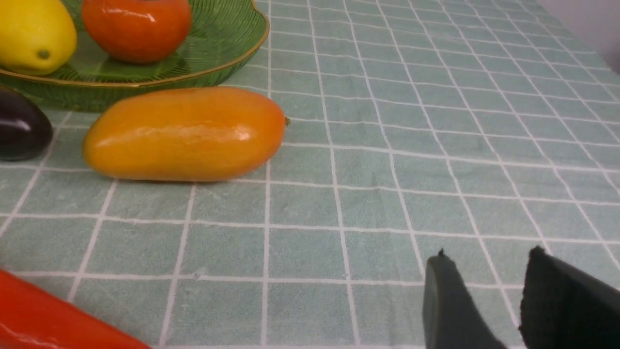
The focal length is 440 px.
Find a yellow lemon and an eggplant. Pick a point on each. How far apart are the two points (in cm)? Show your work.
Yellow lemon: at (37, 28), depth ≈ 31.4 cm
Eggplant: at (26, 130), depth ≈ 26.5 cm
Offset across the image ≈ 8.2 cm
Depth offset = 31.4 - 26.5 = 4.9 cm
Total distance = √(offset across the image² + depth offset²) = √(8.2² + 4.9²) = 9.6 cm
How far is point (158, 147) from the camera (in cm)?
25.1
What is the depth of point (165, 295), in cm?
22.8
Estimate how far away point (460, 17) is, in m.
0.583
